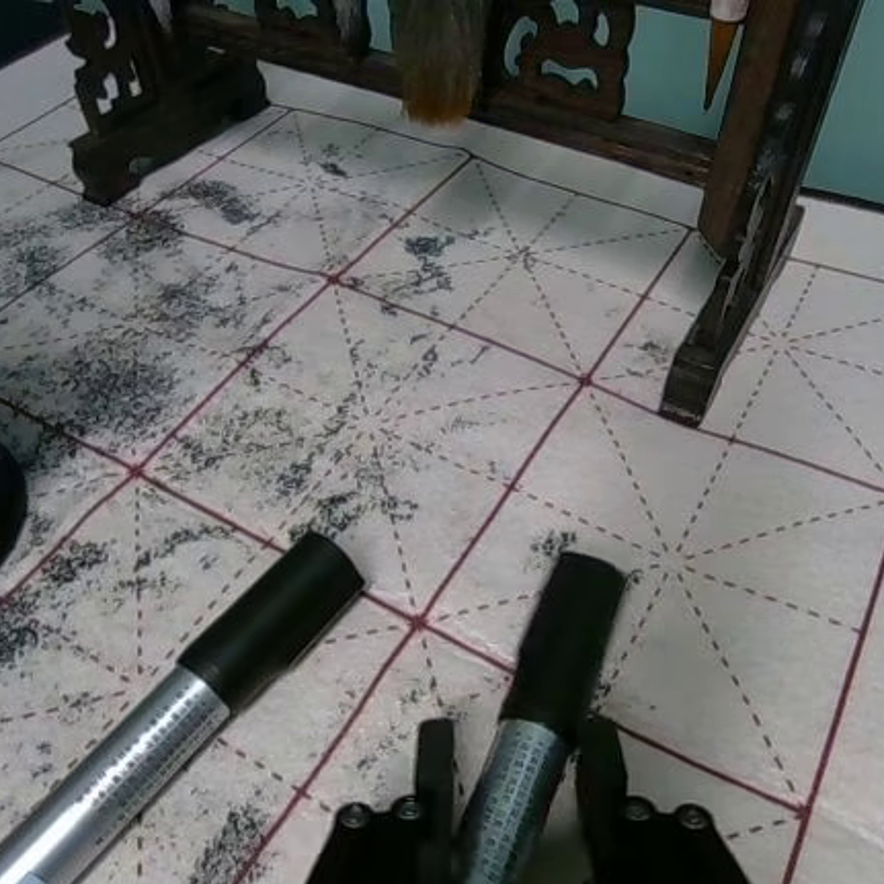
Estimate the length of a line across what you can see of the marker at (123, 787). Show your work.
True size ≈ 1.5 cm
Endpoints: (91, 755), (142, 806)
Size in pixels = √((142 - 91)² + (806 - 755)²) = 72 px
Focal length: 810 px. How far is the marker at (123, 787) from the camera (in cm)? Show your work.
Depth = focal length · true size / size in pixels = 810 · 1.5 / 72 = 16.9 cm
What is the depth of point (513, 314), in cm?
27.4
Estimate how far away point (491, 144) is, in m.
0.34
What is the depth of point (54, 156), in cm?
34.5
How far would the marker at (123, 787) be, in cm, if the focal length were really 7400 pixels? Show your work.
Depth = focal length · true size / size in pixels = 7400 · 1.5 / 72 = 154.2 cm
